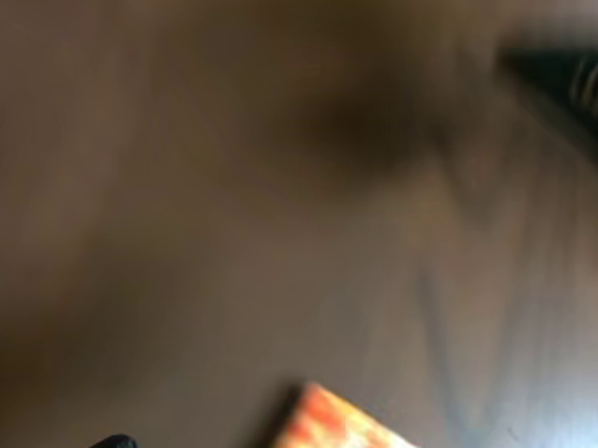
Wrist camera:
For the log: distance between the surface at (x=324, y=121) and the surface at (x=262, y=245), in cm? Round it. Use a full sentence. Going straight from the surface at (x=324, y=121) to the surface at (x=262, y=245) covers 9 cm.
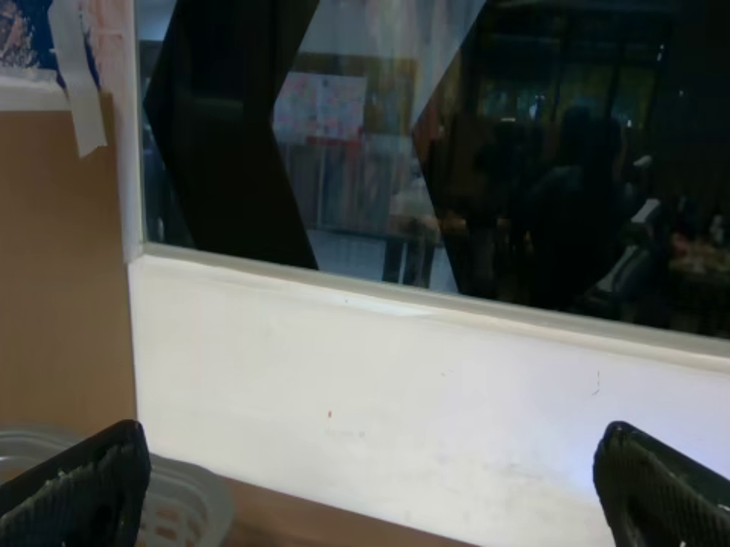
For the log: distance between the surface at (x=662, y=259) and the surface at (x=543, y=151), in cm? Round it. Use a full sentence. Going straight from the surface at (x=662, y=259) to the surface at (x=543, y=151) covers 20 cm.
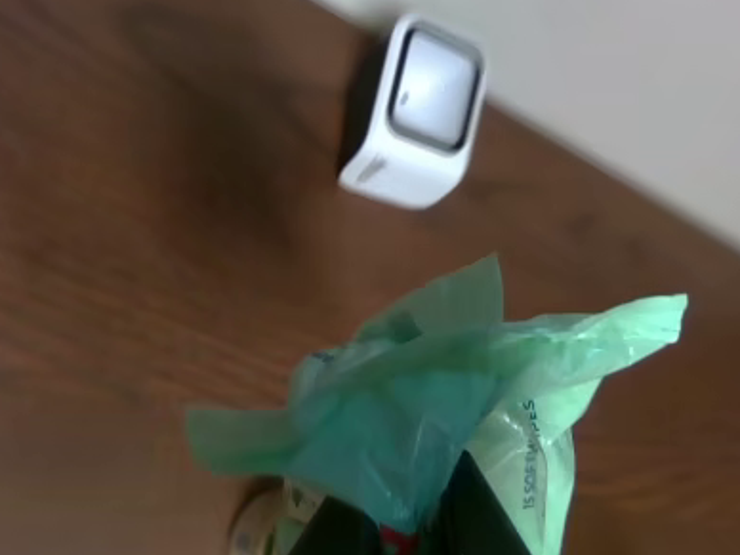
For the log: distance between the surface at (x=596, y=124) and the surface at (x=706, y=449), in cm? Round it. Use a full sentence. Going straight from the surface at (x=596, y=124) to the surface at (x=706, y=449) covers 36 cm.
